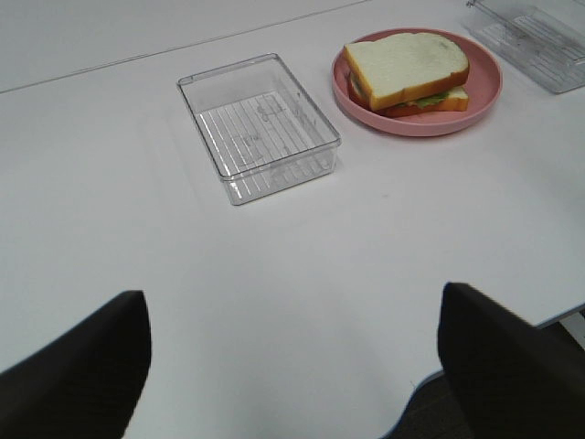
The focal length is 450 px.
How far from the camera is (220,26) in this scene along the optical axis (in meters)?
0.733

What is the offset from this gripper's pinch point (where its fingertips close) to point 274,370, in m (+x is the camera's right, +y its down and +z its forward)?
(-0.013, 0.104, 0.238)

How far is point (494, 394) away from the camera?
0.308ft

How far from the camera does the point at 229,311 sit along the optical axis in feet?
1.296

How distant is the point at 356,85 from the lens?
1.855 ft

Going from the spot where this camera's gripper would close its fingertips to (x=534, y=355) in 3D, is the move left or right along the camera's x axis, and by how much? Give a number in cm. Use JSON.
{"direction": "right", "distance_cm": 4.4}

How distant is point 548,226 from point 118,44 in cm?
64.1

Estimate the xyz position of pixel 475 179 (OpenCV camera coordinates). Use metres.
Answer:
(0.198, -0.021, 0.485)

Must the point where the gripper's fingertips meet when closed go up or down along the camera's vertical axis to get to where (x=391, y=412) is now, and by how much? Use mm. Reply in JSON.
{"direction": "down", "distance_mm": 125}

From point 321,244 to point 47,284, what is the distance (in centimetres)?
25.8

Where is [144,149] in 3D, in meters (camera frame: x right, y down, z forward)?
(-0.175, -0.060, 0.543)

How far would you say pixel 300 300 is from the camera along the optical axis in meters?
0.398

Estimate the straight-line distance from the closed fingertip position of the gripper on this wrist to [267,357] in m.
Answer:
0.264

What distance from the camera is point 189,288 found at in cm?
41.2

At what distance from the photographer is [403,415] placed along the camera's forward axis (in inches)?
13.32

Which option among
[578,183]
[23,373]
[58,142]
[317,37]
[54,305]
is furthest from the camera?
[317,37]

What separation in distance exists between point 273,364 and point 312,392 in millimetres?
37

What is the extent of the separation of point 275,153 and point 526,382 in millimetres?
459

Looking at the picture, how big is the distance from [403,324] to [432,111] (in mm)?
286

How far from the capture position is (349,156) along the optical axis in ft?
1.702

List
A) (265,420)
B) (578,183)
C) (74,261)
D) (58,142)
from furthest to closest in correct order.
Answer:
(58,142) > (578,183) > (74,261) > (265,420)

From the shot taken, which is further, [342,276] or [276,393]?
[342,276]

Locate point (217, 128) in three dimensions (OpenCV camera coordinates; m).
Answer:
(-0.092, -0.089, 0.563)

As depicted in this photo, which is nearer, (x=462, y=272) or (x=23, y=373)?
(x=23, y=373)

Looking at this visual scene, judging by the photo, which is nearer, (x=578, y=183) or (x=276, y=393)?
(x=276, y=393)

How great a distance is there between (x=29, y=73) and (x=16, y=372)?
2.312ft

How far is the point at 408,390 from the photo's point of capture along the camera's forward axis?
344 millimetres
